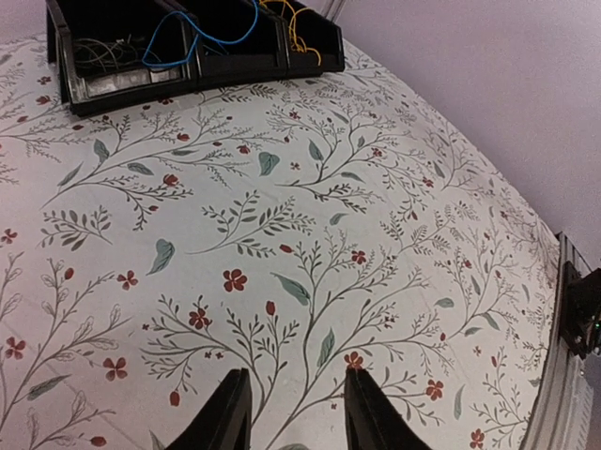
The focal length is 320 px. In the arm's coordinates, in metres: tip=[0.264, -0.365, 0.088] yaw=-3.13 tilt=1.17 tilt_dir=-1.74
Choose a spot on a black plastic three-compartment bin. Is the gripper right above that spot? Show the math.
Black plastic three-compartment bin: at (95, 89)
Spot straight below the gripper: (239, 406)
Offset right in the image ≈ -0.154 m
Offset up in the image ≈ 0.193 m
Image right, in the arm's axes = (cos(yaw), sin(yaw)) = (cos(-3.13), sin(-3.13)) = (-1.000, -0.012)
Image up, in the arm's axes = (-sin(yaw), cos(yaw)) = (0.012, -1.000)
Move = offset right * image right + offset up * image up = -0.154 * (-1.000, -0.012) + 0.193 * (0.012, -1.000) = (0.156, -0.191) m
Goal = tip + move = (0.264, -0.365) + (0.156, -0.191) = (0.420, -0.556) m
Length of the move = sqrt(0.156^2 + (-0.191)^2) = 0.247 m
Lined up (within 0.02 m)? 0.247 >= 0.02, so no
